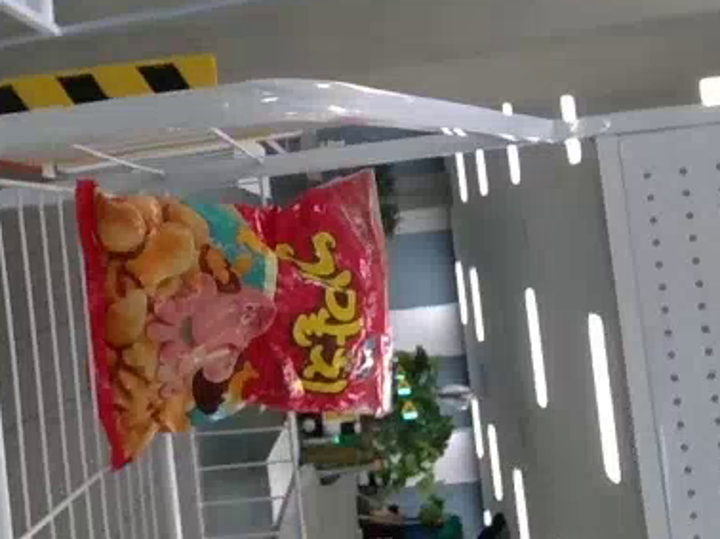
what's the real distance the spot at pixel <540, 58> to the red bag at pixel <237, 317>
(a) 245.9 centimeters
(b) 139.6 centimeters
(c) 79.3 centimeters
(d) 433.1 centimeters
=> b
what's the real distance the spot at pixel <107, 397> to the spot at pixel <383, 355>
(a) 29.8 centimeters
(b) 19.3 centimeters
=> b
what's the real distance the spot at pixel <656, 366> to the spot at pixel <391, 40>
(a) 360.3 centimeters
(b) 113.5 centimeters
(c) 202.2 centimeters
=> b
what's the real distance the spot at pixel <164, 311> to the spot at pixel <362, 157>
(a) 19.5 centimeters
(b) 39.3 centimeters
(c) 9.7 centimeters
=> a
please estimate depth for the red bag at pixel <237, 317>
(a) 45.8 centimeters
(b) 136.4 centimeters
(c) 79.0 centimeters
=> a
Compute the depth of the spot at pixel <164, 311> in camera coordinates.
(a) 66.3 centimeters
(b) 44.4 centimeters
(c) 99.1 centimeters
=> b
